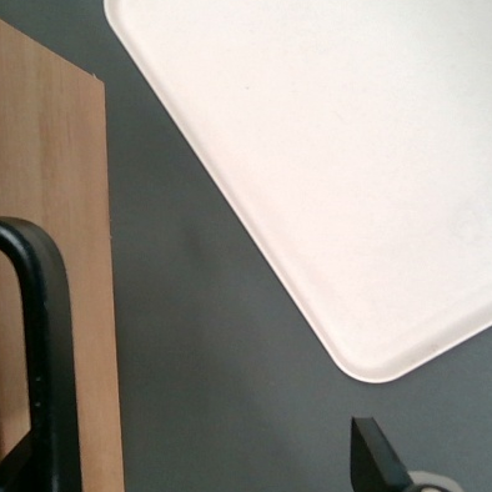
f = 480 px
[request] How far forward is the cream tray at pixel (377, 147), measured from the fingertips along where the gripper points?
[reply] 22.0 cm.
[request] In this wrist-cam shot, is the cream tray at pixel (377, 147) on the left or the right side of the fingers?
[reply] Right.
[request] What is the two-direction offset between the gripper axis and the handle at pixel (43, 336)?
[reply] Left 3.7 cm and up 3.9 cm.
[request] Report the depth value at the handle at pixel (43, 336).
[reply] 11.7 cm.
[request] To aim the TCP right at the cream tray at pixel (377, 147), is that up or down in the image?
[reply] Up.
